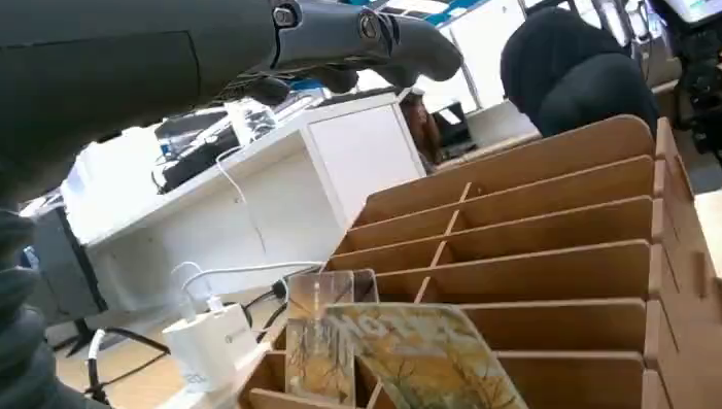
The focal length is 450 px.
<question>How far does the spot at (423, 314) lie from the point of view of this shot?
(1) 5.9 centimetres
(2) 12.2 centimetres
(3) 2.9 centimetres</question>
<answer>(2) 12.2 centimetres</answer>
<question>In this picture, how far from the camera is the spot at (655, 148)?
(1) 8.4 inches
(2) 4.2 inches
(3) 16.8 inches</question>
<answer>(1) 8.4 inches</answer>
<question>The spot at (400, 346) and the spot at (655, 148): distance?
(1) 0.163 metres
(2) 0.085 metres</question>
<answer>(1) 0.163 metres</answer>
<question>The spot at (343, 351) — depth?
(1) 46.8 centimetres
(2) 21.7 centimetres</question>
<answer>(2) 21.7 centimetres</answer>
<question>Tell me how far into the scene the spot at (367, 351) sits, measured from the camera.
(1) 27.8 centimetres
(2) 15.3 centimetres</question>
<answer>(2) 15.3 centimetres</answer>
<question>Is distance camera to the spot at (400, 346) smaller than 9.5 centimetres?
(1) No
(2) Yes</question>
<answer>(1) No</answer>
